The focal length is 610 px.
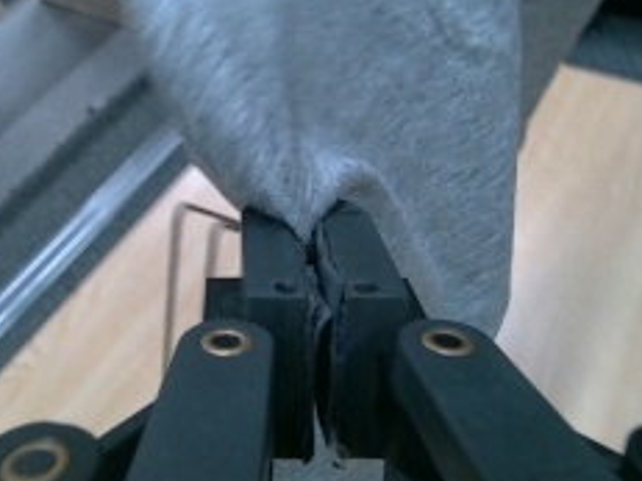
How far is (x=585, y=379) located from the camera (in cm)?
42.7

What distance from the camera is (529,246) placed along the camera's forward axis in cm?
48.8

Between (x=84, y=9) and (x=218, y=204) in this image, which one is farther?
(x=84, y=9)

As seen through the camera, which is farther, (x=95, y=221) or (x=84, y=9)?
(x=84, y=9)

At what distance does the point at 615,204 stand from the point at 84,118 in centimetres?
134.6

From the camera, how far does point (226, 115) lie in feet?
0.303

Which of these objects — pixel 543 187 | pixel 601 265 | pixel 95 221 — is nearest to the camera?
pixel 601 265

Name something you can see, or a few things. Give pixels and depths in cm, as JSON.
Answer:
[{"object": "cloth", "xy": [343, 45], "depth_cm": 10.3}]

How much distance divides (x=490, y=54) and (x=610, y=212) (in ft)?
1.346

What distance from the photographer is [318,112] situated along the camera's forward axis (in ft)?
0.338

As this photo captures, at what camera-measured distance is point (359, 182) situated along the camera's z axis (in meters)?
0.111

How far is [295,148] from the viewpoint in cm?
9.8

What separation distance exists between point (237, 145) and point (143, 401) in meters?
0.395

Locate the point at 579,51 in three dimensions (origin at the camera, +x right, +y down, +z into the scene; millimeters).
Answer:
(549, -409, 1363)

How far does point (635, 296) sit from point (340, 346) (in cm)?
43.1

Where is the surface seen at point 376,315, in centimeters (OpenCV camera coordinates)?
(0.7, 1.0, 8.0)

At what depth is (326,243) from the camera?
0.311 ft

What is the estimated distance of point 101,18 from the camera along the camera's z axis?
5.748 feet
